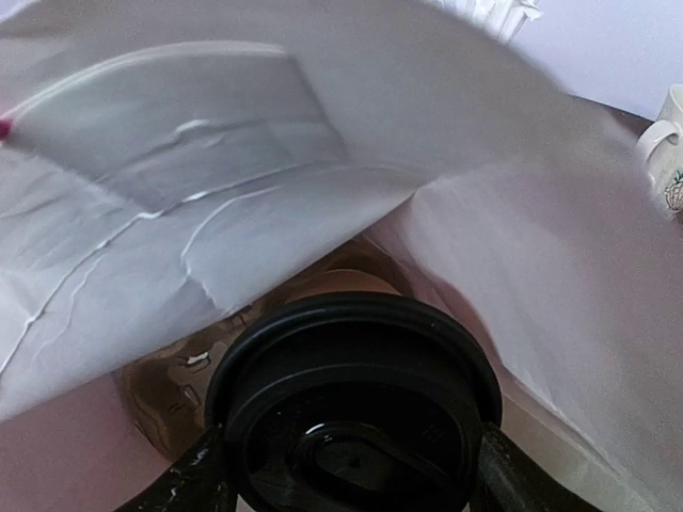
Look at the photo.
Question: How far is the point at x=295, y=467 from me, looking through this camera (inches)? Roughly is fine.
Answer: 3 inches

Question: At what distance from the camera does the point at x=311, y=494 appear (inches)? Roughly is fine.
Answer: 3 inches

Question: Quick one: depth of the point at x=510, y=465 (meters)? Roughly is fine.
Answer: 0.07 meters

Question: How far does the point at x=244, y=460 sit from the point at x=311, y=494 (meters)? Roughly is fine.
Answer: 0.02 meters

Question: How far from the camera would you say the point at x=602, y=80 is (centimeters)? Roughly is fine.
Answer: 41 centimeters

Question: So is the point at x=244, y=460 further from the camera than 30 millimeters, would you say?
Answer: yes

